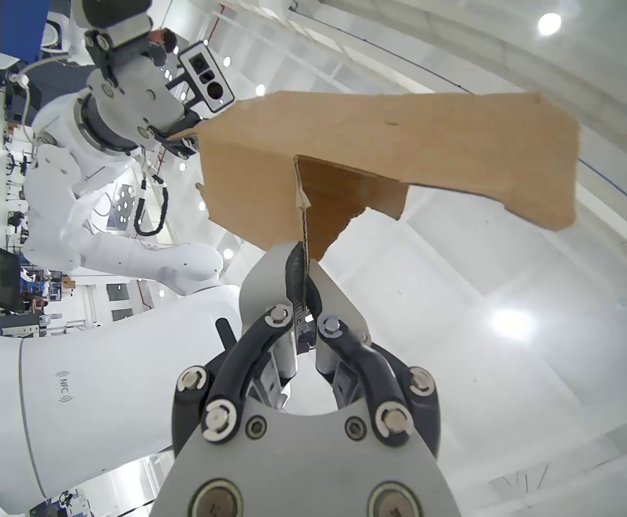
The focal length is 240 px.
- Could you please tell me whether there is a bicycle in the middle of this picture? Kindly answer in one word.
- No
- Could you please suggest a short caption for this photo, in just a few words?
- Robot gripper holding torn cardboard
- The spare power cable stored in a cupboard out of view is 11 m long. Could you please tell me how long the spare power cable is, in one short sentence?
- The spare power cable is 11 m long.
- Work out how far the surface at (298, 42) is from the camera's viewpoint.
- About 553 centimetres
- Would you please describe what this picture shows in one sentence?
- A robot gripper holds a torn piece of brown cardboard beneath a bright white ceiling, with a white robot arm on the left.
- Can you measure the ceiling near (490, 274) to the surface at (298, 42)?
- About 684 centimetres
